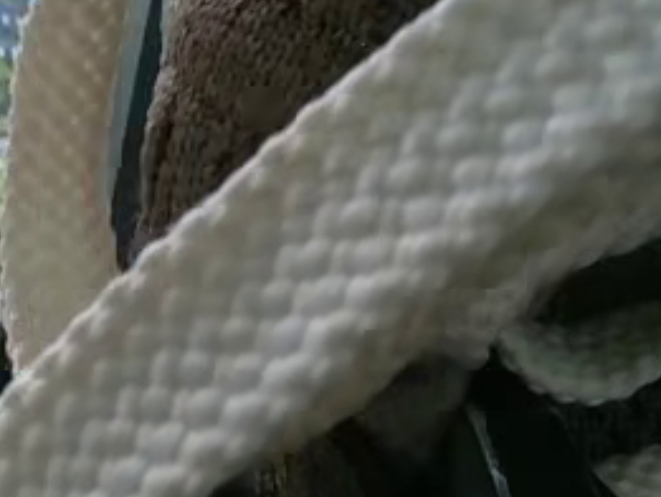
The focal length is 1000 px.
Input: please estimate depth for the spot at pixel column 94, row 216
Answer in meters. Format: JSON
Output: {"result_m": 0.089}
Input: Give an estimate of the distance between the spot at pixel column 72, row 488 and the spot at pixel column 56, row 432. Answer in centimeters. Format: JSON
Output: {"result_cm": 0.4}
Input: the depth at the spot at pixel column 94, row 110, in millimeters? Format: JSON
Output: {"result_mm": 89}
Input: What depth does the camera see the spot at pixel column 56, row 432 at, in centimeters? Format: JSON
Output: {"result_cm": 5.8}
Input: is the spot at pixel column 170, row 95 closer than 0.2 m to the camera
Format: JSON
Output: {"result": true}
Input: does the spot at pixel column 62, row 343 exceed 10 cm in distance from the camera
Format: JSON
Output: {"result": false}
